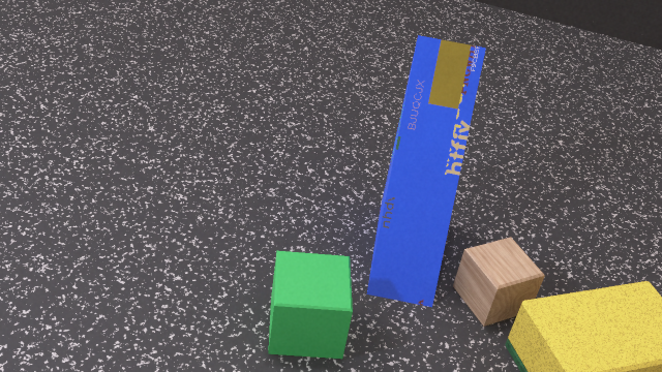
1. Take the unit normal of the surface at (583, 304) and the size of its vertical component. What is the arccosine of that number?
0 degrees.
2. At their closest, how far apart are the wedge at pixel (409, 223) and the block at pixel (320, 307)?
2.1 cm.
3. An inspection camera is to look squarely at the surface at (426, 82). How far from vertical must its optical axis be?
57 degrees.
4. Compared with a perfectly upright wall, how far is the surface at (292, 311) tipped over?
2 degrees.
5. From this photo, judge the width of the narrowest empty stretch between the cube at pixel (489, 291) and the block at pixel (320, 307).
7.8 cm.
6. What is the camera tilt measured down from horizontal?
39 degrees.
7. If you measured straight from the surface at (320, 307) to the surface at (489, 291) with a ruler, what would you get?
11.4 cm.
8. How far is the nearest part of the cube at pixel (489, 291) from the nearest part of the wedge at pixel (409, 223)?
1.2 cm.
